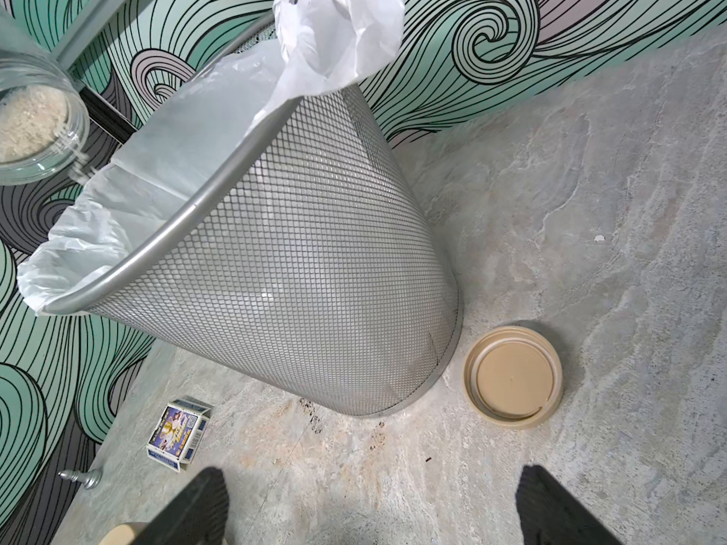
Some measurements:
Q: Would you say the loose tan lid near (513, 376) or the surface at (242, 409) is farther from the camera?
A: surface at (242, 409)
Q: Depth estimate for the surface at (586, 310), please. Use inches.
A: 12.6
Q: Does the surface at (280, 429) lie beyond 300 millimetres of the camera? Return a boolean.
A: True
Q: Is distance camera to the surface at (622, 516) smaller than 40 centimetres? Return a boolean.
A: True
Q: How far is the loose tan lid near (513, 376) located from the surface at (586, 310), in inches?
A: 3.4
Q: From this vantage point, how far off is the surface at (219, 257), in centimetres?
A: 18.0
